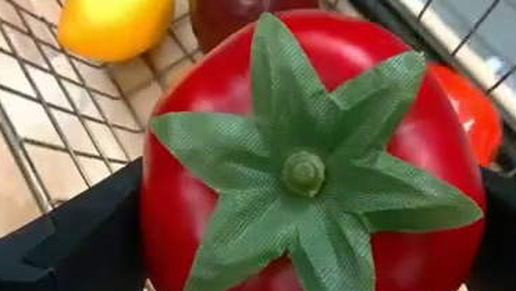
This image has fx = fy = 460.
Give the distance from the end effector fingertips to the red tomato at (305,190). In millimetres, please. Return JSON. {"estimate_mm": 36}
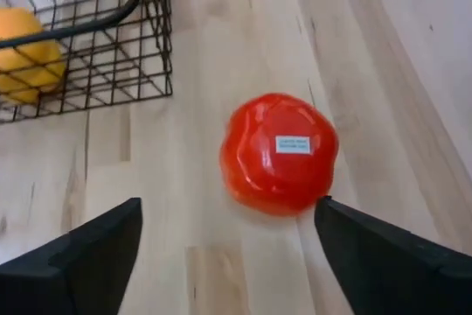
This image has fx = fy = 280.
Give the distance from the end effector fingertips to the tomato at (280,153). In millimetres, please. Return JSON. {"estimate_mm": 69}
